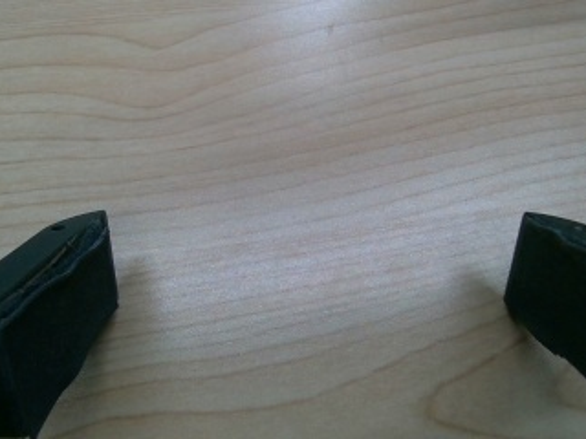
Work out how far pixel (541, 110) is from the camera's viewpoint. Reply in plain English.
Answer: The estimated depth of pixel (541, 110) from the camera is 12.4 centimetres.
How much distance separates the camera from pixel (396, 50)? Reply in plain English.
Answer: The depth of pixel (396, 50) is 13.1 centimetres.
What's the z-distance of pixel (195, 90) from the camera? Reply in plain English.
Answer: Pixel (195, 90) sits 12.1 centimetres from the camera.
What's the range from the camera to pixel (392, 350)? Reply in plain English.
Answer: Seen from the camera, pixel (392, 350) lies at a depth of 9.3 centimetres.
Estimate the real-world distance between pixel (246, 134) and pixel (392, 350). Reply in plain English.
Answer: The distance from pixel (246, 134) to pixel (392, 350) is 7.0 centimetres.
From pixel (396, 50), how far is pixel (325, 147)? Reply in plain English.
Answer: The actual distance between pixel (396, 50) and pixel (325, 147) is close to 4.5 centimetres.
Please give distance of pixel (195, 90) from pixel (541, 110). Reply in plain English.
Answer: From pixel (195, 90) to pixel (541, 110) it is 10.6 centimetres.
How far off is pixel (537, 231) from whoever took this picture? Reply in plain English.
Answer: The image puts pixel (537, 231) at a depth of 7.7 centimetres.
